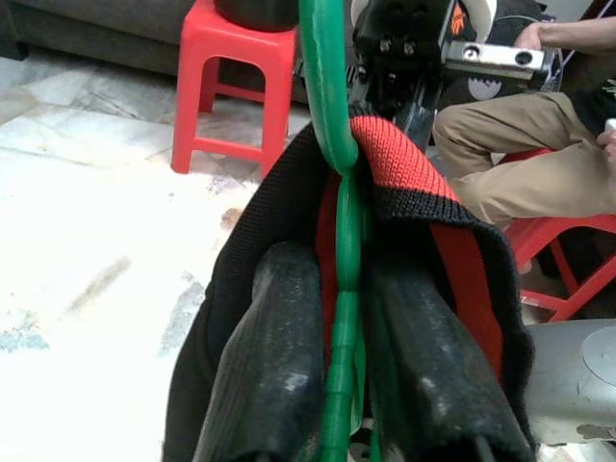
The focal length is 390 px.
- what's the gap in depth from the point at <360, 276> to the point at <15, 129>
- 975 millimetres
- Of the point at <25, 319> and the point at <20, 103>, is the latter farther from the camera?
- Yes
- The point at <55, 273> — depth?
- 852 millimetres
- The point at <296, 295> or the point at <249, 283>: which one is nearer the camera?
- The point at <296, 295>
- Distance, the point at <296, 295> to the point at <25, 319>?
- 928 millimetres
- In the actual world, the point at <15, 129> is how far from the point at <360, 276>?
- 1315 millimetres
